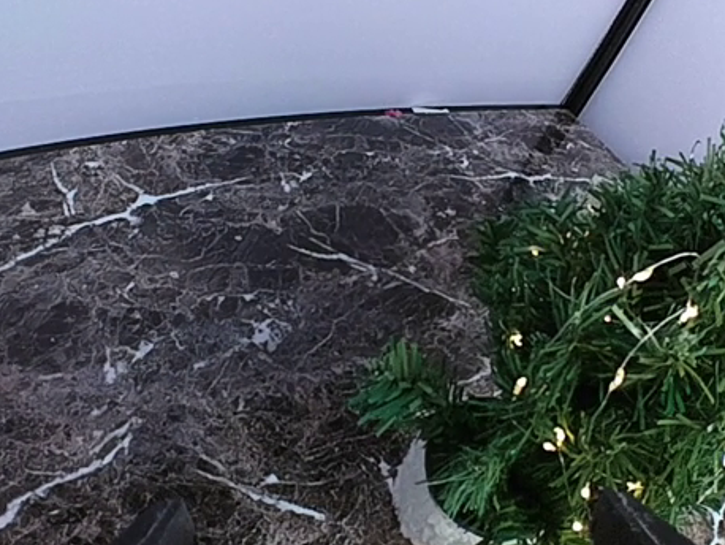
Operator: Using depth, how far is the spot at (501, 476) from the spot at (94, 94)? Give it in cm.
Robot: 47.5 cm
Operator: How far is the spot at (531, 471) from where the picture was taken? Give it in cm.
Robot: 19.2 cm
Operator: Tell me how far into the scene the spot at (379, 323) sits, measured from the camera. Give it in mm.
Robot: 440 mm
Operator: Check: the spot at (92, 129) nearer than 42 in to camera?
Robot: Yes
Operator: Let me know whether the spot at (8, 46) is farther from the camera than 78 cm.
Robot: No
